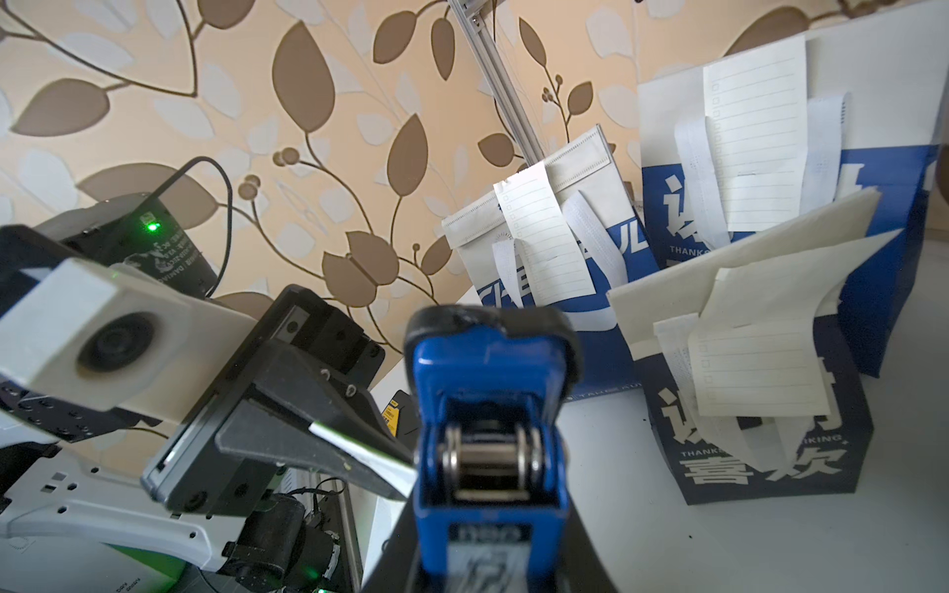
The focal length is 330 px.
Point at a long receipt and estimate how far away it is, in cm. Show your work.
Pixel: (555, 264)
Endpoints: (520, 172), (566, 298)
Size in the image = √((566 - 520)² + (298 - 172)²) = 134 px
Physical size ≈ 13.4 cm
Depth = focal length · physical size / size in the image = 330 · 13.4 / 134 = 33.0 cm
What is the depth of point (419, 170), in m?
0.714
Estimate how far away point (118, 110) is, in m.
0.489
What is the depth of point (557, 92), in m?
0.672
